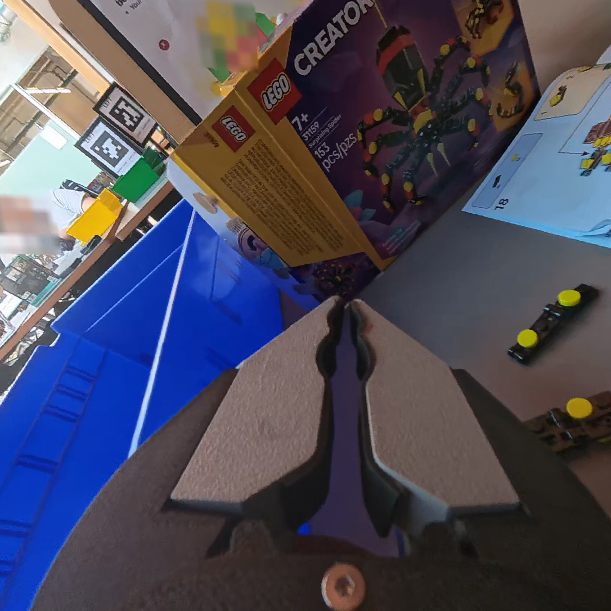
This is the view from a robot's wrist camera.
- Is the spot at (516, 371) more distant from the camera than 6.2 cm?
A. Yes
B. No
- A
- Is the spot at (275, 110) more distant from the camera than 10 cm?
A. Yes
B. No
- A
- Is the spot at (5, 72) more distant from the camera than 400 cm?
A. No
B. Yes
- B
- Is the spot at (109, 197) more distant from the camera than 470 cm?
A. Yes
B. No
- B
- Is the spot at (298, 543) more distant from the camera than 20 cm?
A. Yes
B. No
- B
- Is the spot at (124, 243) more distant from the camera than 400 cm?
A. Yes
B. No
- B
